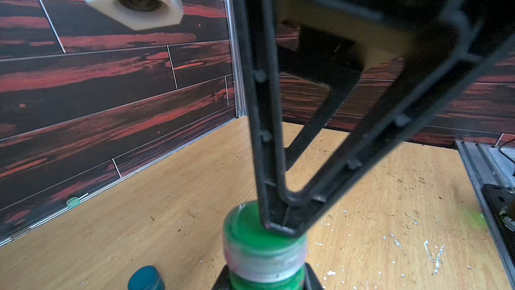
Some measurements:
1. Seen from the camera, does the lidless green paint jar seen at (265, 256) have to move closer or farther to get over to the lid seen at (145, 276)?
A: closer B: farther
B
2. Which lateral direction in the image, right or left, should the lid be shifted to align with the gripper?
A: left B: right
B
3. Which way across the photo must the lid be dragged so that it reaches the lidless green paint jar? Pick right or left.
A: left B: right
B
